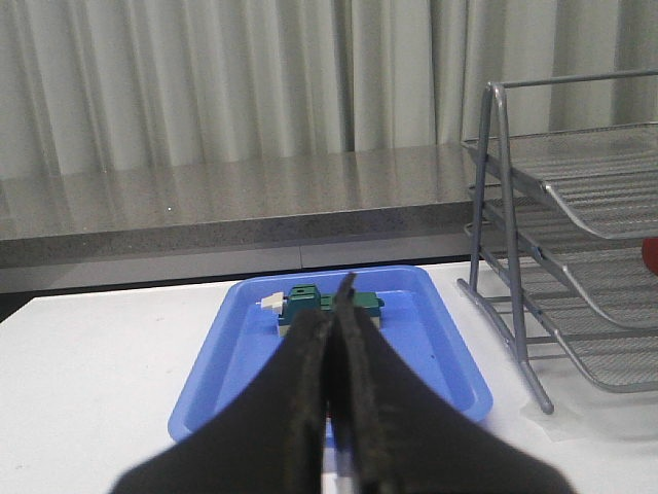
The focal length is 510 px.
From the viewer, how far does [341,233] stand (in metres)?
0.75

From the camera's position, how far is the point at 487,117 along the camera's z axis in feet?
1.67

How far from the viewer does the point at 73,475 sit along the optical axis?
403 millimetres

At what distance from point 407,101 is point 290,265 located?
1.817ft

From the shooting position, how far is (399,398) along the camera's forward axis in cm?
7.4

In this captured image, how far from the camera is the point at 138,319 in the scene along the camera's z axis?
660 mm

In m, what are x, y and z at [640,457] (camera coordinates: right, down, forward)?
(0.228, 0.170, 0.375)

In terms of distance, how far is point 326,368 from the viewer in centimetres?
10.0

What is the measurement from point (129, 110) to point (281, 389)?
4.110ft

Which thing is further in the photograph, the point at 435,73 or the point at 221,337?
the point at 435,73

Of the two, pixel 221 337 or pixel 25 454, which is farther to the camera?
pixel 221 337

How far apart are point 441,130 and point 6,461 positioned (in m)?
1.00

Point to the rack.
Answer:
(576, 258)

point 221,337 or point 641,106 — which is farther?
point 641,106

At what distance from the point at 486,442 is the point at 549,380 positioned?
18.33 inches

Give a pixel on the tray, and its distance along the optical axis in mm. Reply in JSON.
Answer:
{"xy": [247, 350], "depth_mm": 554}

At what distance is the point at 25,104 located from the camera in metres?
1.21

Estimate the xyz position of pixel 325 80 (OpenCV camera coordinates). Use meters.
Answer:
(-0.010, -0.322, 1.126)

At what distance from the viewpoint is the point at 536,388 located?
1.464 feet
